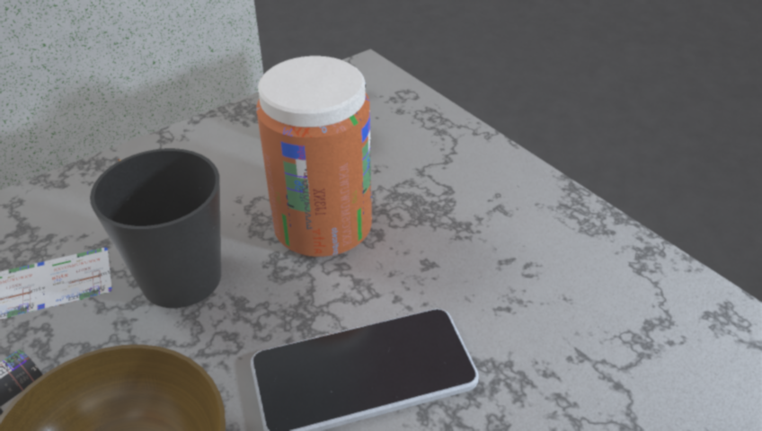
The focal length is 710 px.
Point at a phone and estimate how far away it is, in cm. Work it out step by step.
Location: (361, 372)
Edge pixels: (258, 398), (466, 348)
Apparent span = √((466 - 258)² + (398 - 348)²) = 214 px
Physical span ≈ 15.1 cm
Depth = focal length · physical span / apparent span = 710 · 15.1 / 214 = 50.1 cm
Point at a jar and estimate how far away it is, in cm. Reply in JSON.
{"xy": [316, 153], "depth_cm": 51.6}
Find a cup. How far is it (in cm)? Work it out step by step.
Location: (159, 197)
Edge pixels: (154, 149), (157, 304)
Apparent span = √((157 - 154)² + (304 - 149)²) = 155 px
Physical span ≈ 12.0 cm
Depth = focal length · physical span / apparent span = 710 · 12.0 / 155 = 55.0 cm
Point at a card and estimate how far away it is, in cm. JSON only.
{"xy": [54, 283], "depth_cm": 57.2}
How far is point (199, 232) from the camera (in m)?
0.505
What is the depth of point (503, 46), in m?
2.761
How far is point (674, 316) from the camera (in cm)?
54.5
